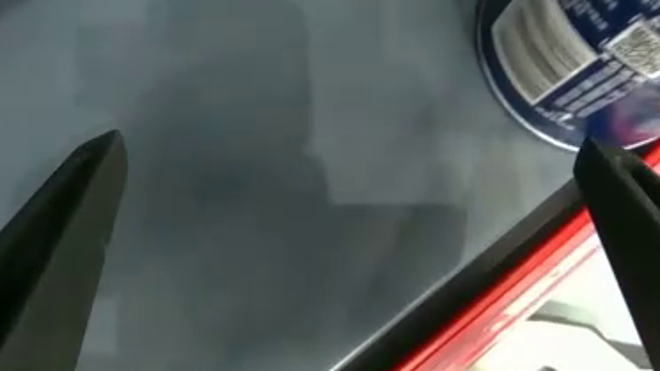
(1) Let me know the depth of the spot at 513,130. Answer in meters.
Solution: About 0.171 m.
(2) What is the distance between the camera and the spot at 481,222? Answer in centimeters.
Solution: 16.5 cm or so.
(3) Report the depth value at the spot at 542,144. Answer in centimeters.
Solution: 17.0 cm, roughly.
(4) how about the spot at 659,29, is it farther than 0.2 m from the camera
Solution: No.
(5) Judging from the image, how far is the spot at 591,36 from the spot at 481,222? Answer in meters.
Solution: approx 0.059 m
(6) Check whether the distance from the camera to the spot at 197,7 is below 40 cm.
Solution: Yes.
